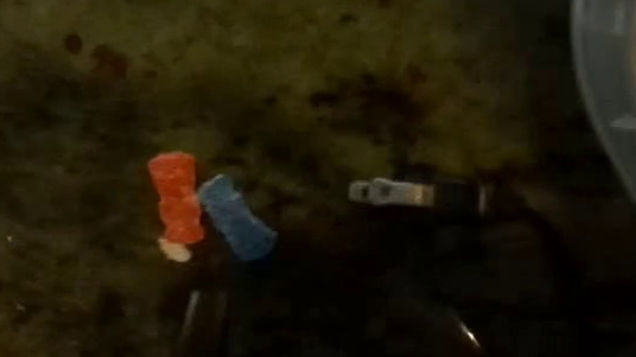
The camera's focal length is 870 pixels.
- Tell me the distance from the viewpoint to the surface at (275, 115). A rough figure will do.
- 265 millimeters
- What's the as-the-crow-flies distance from the surface at (405, 155) to the surface at (364, 145)? A rough figure will do.
- 13 millimeters
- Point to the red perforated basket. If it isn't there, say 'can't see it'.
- can't see it
- Estimate the distance that separates the knobbly red gummy bear at (176, 195) and the surface at (324, 0). A rough figure will do. If it isn't there, say 'can't see it'.
- 72 millimeters
- how far away is the blue gummy bear from the camera in this shot
A rough figure will do. If it isn't there, say 'can't see it'.
- 266 millimeters
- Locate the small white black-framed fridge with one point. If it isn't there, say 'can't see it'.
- can't see it
